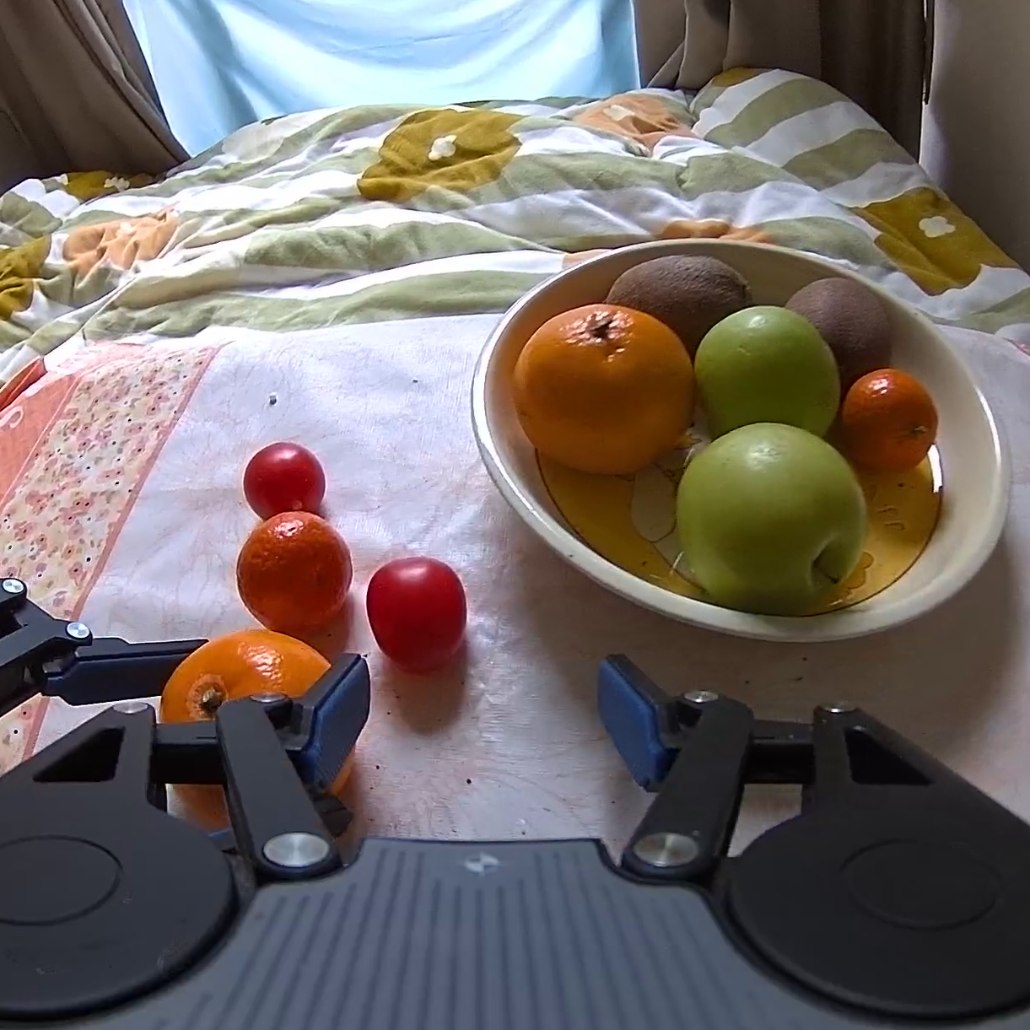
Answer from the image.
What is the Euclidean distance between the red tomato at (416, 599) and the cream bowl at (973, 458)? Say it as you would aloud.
Two hundred one millimetres
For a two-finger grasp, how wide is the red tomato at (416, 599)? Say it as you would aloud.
Twenty-nine millimetres
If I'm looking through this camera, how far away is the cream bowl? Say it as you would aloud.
One hundred seventy-four millimetres
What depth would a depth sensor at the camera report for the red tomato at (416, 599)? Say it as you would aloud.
One hundred eighty-one millimetres
